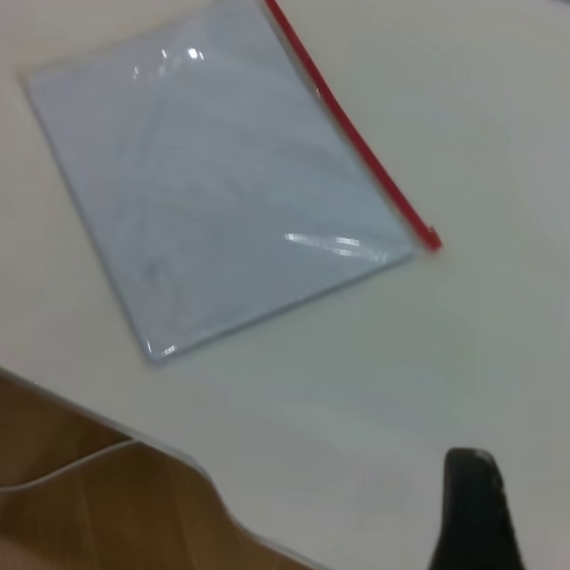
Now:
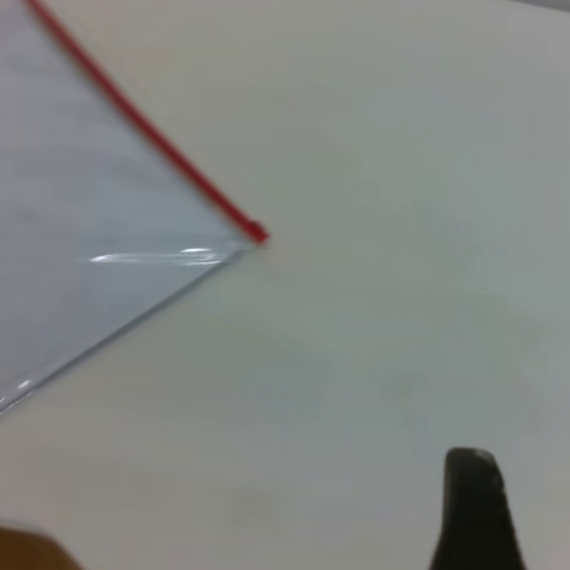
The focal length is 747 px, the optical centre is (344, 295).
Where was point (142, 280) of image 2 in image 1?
[319, 262]
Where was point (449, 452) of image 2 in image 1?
on the gripper
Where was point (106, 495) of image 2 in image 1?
[256, 446]
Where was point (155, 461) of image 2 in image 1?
[303, 426]
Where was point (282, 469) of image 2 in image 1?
[415, 462]
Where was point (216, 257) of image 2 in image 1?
[389, 256]
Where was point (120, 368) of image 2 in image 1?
[286, 337]
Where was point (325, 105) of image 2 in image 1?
[517, 130]
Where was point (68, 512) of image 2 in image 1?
[222, 453]
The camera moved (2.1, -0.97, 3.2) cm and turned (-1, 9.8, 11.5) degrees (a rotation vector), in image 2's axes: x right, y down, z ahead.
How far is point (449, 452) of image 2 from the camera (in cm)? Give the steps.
Match in image 1: it moves with the camera, so can't triangulate
Depth by eye ~ 49.1 cm
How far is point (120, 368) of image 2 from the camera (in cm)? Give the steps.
Match in image 1: (286, 337)
Lens distortion: small
With the camera's turn undone = (286, 337) rotated by (1, -9.8, -11.5) degrees = (164, 349)
Parallax in x = 164 - 120 = 44 px
Pixels from centre = 164 - 344 = -180 px
Depth = (focal length * move right - pixels from centre * move ahead) / parallax = (747 * 2.1 - (-180) * 3.2) / 44 = (1568.7 - (-576)) / 44 = 2144.7 / 44 = 48.7 cm
